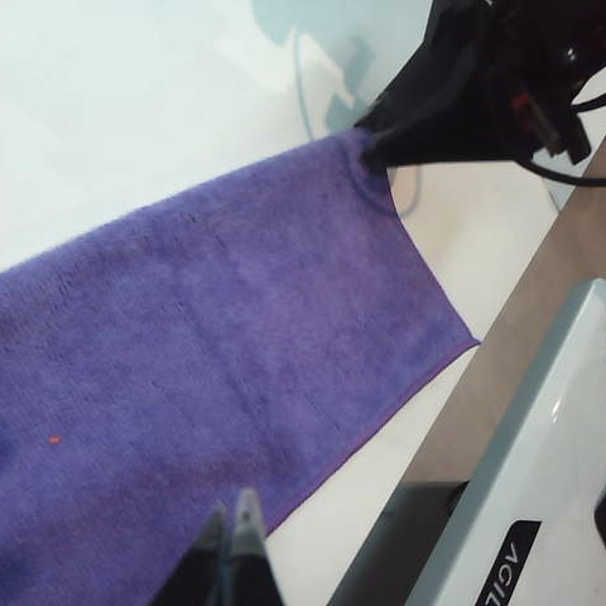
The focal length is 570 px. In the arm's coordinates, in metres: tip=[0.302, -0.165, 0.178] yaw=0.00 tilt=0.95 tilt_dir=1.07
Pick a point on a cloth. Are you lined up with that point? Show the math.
Cloth: at (220, 341)
Spot straight below the gripper: (49, 499)
Offset right in the picture ≈ 0.066 m
Offset up in the picture ≈ 0.066 m
Picture right, in the arm's axes = (cos(yaw), sin(yaw)) = (cos(0.00), sin(0.00)) = (1.000, 0.000)
Picture up, in the arm's axes = (-sin(yaw), cos(yaw)) = (0.000, 1.000)
Move = offset right * picture right + offset up * picture up = 0.066 * (1.000, 0.000) + 0.066 * (0.000, 1.000) = (0.066, 0.066) m
Target = tip + move = (0.302, -0.165) + (0.066, 0.066) = (0.368, -0.099) m
Distance to move = sqrt(0.066^2 + 0.066^2) = 0.093 m
Lined up (within 0.02 m)? 0.093 >= 0.02, so no
